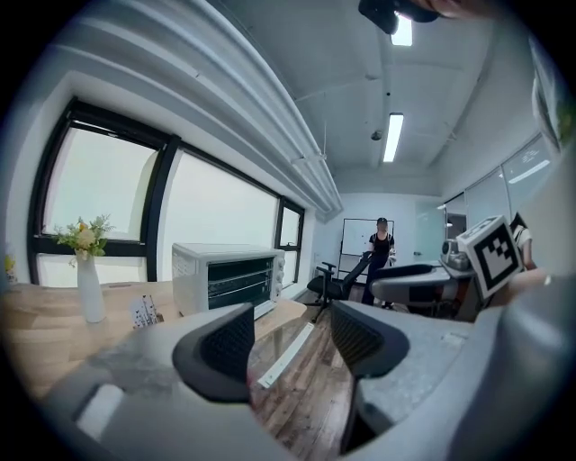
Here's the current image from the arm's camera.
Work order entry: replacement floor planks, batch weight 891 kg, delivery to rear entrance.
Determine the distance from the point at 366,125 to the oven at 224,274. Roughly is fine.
The distance separating the point at 366,125 and the oven at 224,274 is roughly 3.1 m.

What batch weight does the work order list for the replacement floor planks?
891 kg

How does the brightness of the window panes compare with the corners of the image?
The window panes are bright and washed out, while the corners are black.

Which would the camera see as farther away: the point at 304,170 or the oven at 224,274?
Depth comparison of the point at 304,170 and the oven at 224,274: the farther is the point at 304,170.

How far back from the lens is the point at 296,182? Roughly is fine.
Judging by eye, the point at 296,182 is 2.0 m from the camera.

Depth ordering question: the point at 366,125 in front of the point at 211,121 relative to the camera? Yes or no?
No

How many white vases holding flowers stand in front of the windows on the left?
One

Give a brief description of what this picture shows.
A wide-angle view from a gripper shows a bright room with a toaster oven and a vase of flowers on a wooden surface by the windows, and a person standing in the background.

